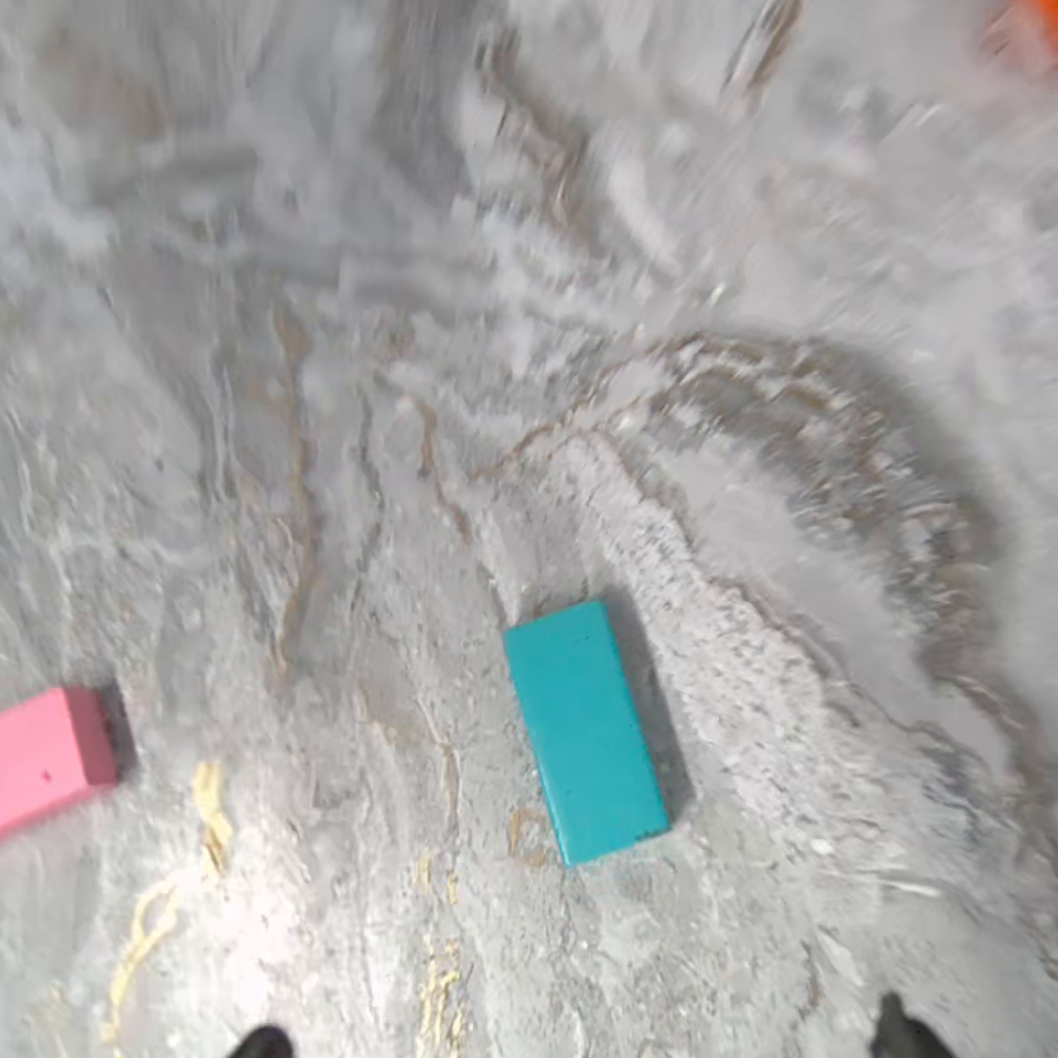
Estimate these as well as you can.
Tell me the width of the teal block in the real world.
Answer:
Approx. 30 millimeters
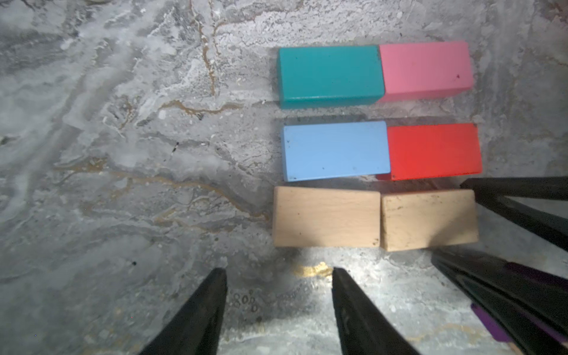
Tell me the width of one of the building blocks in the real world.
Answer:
Approx. 29 millimeters
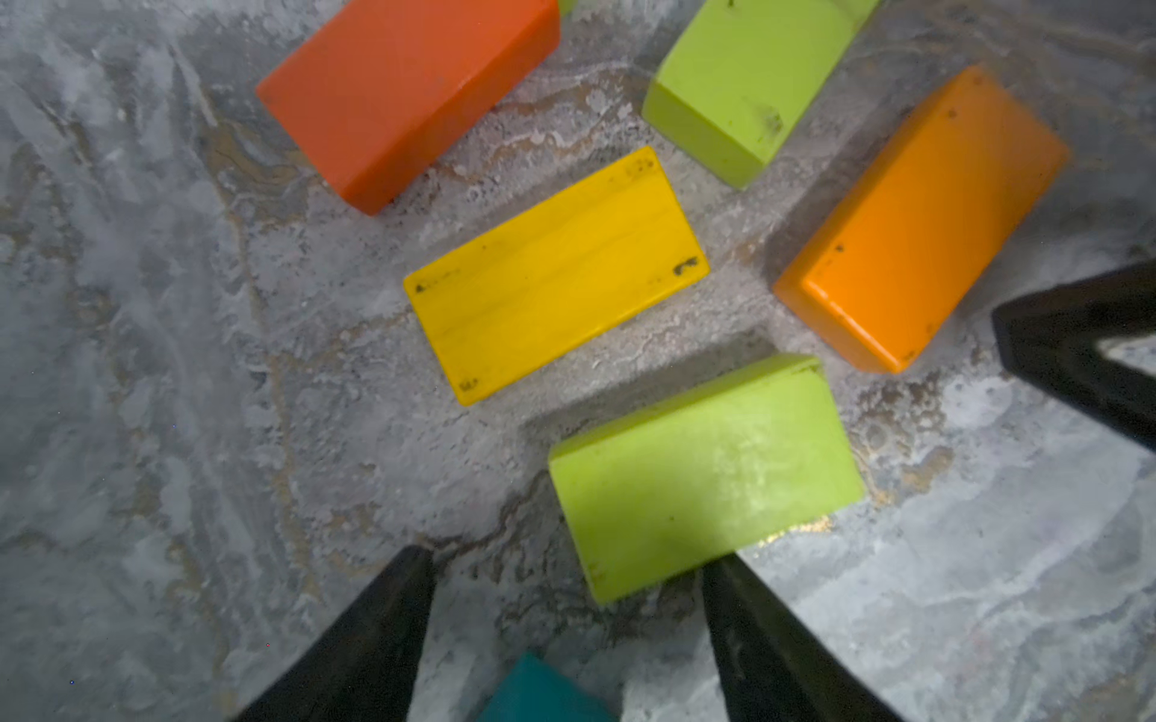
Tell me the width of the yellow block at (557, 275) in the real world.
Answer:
Approx. 28 millimeters
